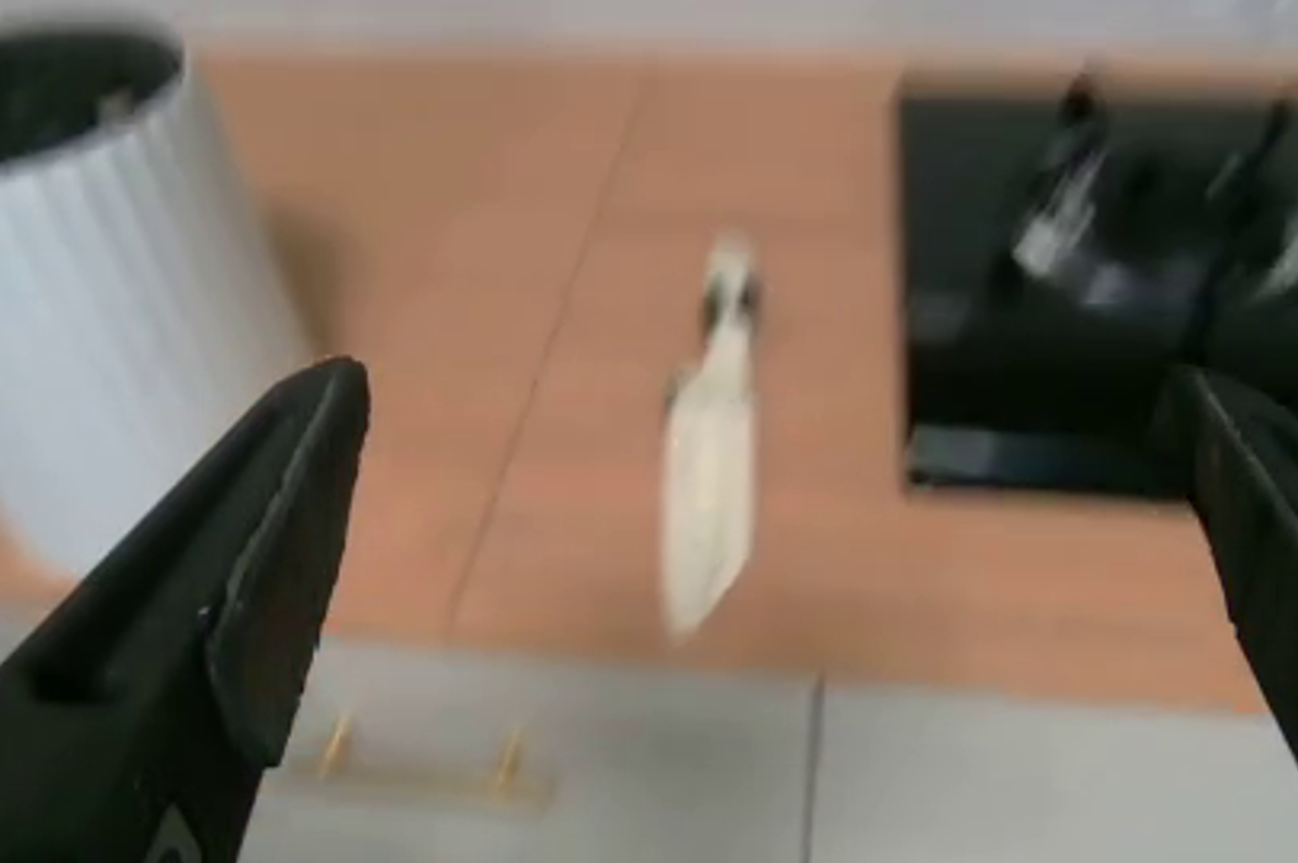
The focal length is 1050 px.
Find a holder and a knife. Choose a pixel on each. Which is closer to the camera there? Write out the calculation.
Holder: at (52, 276), depth ≈ 37.9 cm
Knife: at (711, 442), depth ≈ 51.6 cm
Depths: 37.9 < 51.6
Answer: holder
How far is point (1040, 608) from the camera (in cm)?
46.1
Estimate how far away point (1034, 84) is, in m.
0.779
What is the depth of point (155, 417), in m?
0.434
